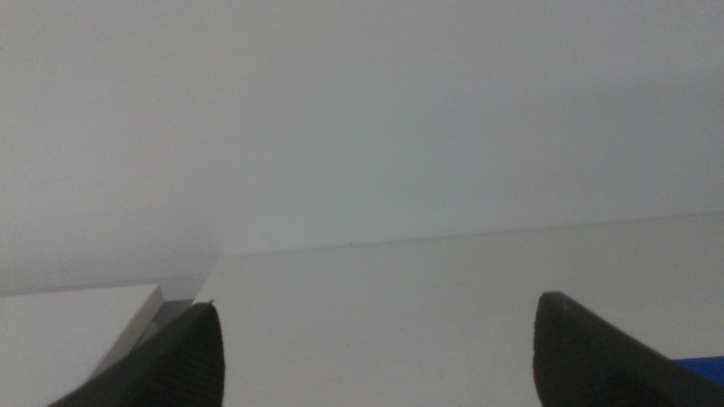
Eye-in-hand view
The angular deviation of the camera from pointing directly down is 70°.
